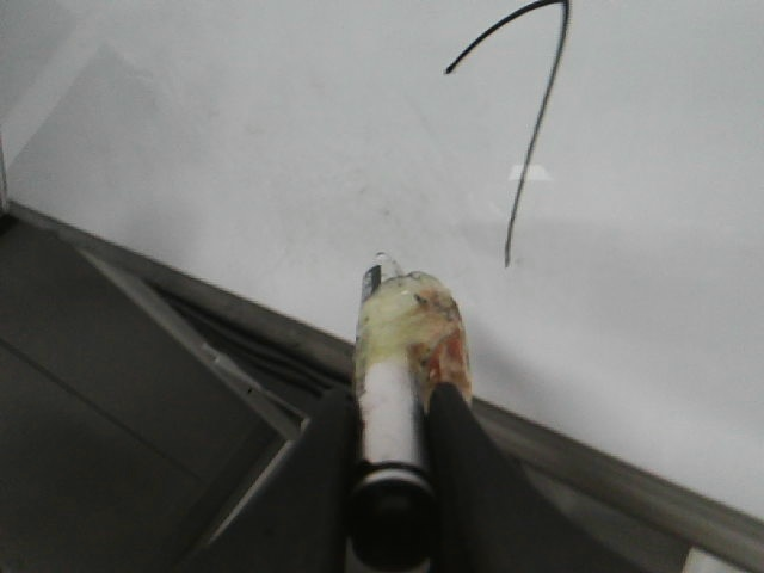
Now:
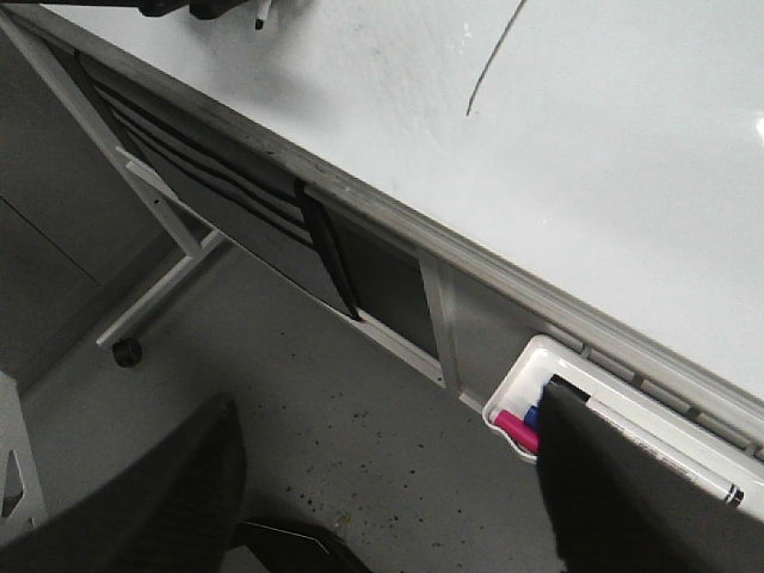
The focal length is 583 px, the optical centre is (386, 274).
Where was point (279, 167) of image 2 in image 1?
[311, 361]
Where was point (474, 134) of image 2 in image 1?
[521, 288]
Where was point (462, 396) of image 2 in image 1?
out of view
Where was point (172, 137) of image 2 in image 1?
[233, 334]
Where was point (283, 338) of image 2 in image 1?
hidden
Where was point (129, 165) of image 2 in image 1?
[217, 360]
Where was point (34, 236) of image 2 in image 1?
[136, 448]
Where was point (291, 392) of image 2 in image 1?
out of view
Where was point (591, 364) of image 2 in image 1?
out of view
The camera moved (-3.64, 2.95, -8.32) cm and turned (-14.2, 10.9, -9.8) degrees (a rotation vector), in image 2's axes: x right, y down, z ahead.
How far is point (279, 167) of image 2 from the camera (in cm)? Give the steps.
Match in image 1: (311, 361)
Lens distortion: small
Corrected for the turn = (311, 361) rotated by (14.2, -10.9, 9.8) degrees = (193, 192)
Disparity in x = 193 - 279 = -86 px
Pixels from centre = 193 - 386 = -193 px
Depth = (focal length * move right - pixels from centre * move ahead) / disparity = (583 * (-3.64) - (-193) * (-8.32)) / (-86) = (-2122.12 - 1605.76) / (-86) = -3727.88 / (-86) = 43.3 cm
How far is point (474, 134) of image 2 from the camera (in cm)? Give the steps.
Match in image 1: (521, 288)
Lens distortion: small
Corrected for the turn = (521, 288) rotated by (14.2, -10.9, 9.8) degrees = (417, 157)
Disparity in x = 417 - 474 = -57 px
Pixels from centre = 417 - 386 = 31 px
Depth = (focal length * move right - pixels from centre * move ahead) / disparity = (583 * (-3.64) - 31 * (-8.32)) / (-57) = (-2122.12 - (-257.92)) / (-57) = -1864.2 / (-57) = 32.7 cm
